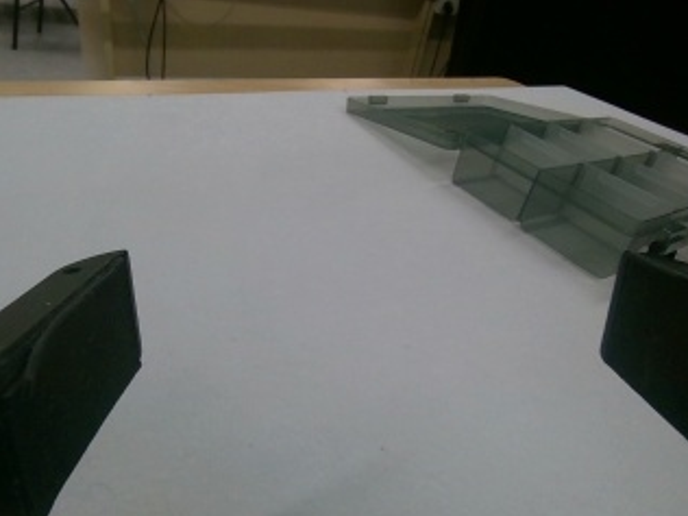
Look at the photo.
depth of the point at (x=138, y=140): 316 millimeters.
farther from viewpoint the point at (x=366, y=127) vs the point at (x=606, y=227): The point at (x=366, y=127).
the point at (x=310, y=66) distance from lens: 1701 millimeters.
measured depth of the point at (x=48, y=105): 331 millimeters.
the point at (x=136, y=467) depth (from camera): 140 millimeters.
